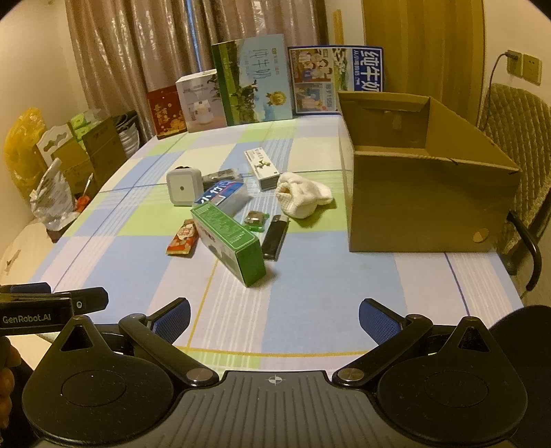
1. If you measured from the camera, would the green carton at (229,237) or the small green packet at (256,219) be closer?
The green carton
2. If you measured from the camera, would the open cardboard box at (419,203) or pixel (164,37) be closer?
The open cardboard box at (419,203)
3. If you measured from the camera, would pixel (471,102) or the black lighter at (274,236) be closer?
The black lighter at (274,236)
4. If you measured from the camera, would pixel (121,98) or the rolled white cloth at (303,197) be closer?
The rolled white cloth at (303,197)
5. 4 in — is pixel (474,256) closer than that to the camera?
Nope
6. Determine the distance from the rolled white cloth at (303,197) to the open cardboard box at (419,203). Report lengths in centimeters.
Approximately 15.0 cm
